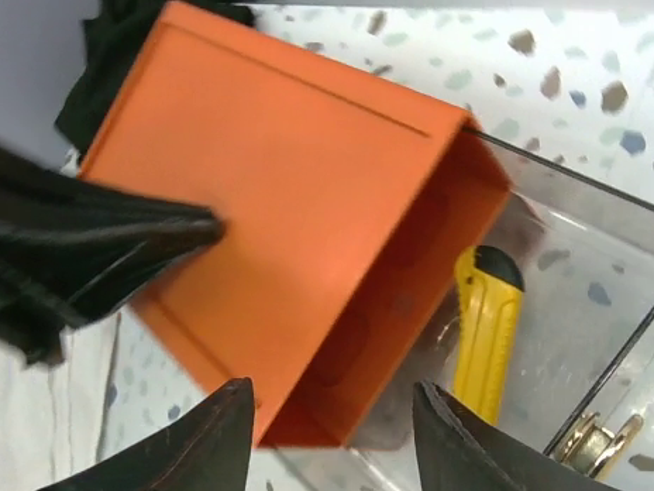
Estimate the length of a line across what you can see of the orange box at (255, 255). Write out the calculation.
Actual size ≈ 15.9 cm
Endpoints: (193, 376), (353, 68)
Size in pixels = √((353 − 193)² + (376 − 68)²) = 347 px
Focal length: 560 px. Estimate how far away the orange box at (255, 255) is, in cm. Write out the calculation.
Depth = focal length × actual size / size in pixels = 560 × 15.9 / 347 = 25.7 cm
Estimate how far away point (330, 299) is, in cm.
23.0
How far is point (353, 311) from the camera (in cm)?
30.0
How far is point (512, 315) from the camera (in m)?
0.243
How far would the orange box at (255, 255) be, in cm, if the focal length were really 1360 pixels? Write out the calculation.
Depth = focal length × actual size / size in pixels = 1360 × 15.9 / 347 = 62.3 cm
